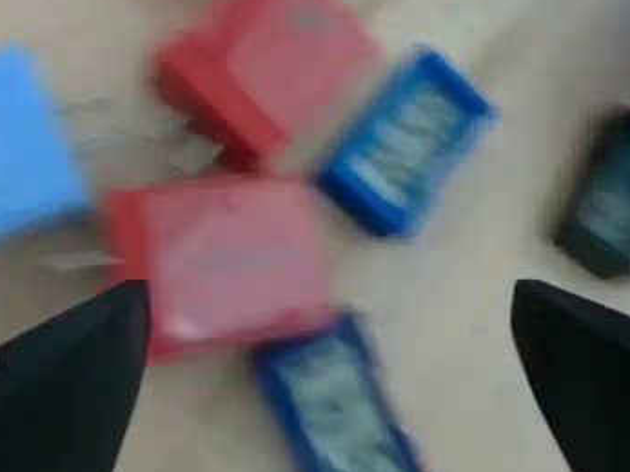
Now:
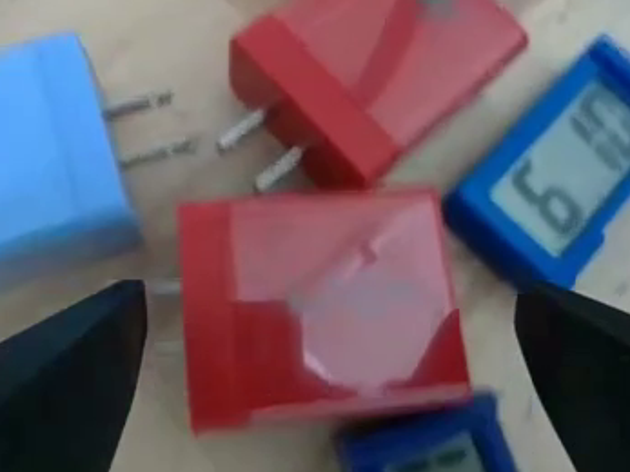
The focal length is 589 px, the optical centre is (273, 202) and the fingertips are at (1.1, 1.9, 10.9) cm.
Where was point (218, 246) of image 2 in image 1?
[154, 225]
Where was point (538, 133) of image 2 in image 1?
[384, 120]
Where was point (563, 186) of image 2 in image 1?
[404, 158]
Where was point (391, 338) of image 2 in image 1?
[278, 283]
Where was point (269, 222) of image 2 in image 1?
[187, 204]
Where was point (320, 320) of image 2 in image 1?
[225, 275]
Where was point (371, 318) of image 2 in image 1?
[269, 269]
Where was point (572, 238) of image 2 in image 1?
[411, 196]
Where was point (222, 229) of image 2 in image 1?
[150, 211]
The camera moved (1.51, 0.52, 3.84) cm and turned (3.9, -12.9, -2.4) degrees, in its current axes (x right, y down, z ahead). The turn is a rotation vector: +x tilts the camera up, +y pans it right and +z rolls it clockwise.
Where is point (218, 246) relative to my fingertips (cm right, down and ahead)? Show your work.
In image 1: (154, 225)
Lens distortion: small
Corrected for the turn = (154, 225) rotated by (-3.9, 12.9, 2.4) degrees = (286, 262)
Parallax in x = 286 - 218 = 68 px
Pixels from centre = 286 - 273 = 13 px
Depth = (focal length * move right - pixels from centre * move ahead) / parallax = (589 * 1.51 - 13 * 3.84) / 68 = (889.39 - 49.92) / 68 = 839.47 / 68 = 12.3 cm
Right of the camera = (x - centre x) * depth / focal length = (218 - 273) * 12.3 / 589 = -1.1 cm
Down from the camera = (y - centre y) * depth / focal length = (246 - 202) * 12.3 / 589 = 0.9 cm
Offset = (right, down, depth) - fingertips = (-1.1, 0.9, 12.3) - (1.1, 1.9, 10.9) = (-2.2, -1.0, 1.4) cm
Between the fingers? no
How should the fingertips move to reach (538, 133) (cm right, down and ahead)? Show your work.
In image 1: (384, 120)
Lens distortion: small
Corrected for the turn = (384, 120) rotated by (-3.9, 12.9, 2.4) degrees = (531, 164)
Parallax in y = 164 - 133 = 31 px
Pixels from centre = 164 - 202 = -38 px
Depth = (focal length * move down - pixels from centre * move ahead) / parallax = (589 * 0.52 - (-38) * 3.84) / 31 = (306.28 - (-145.92)) / 31 = 452.2 / 31 = 14.6 cm
Right of the camera = (x - centre x) * depth / focal length = (538 - 273) * 14.6 / 589 = 6.6 cm
Down from the camera = (y - centre y) * depth / focal length = (133 - 202) * 14.6 / 589 = -1.7 cm
Offset = (right, down, depth) - fingertips = (6.6, -1.7, 14.6) - (1.1, 1.9, 10.9) = (5.5, -3.6, 3.7) cm
Between the fingers? no
